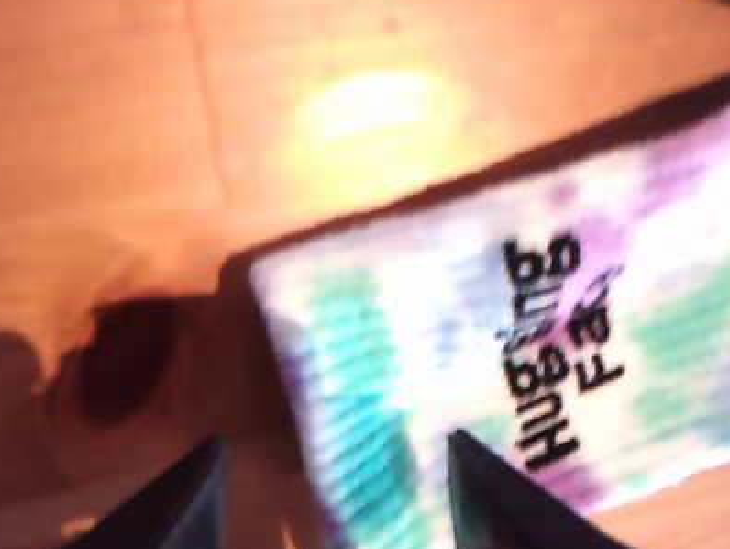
How far is point (171, 223) from me, looking through this camera, in cm?
about 15.3 cm
Point (136, 145) is how far from point (486, 491), in cm?
about 8.7 cm
How distant is point (171, 223) from point (375, 516), in cm?
about 6.7 cm
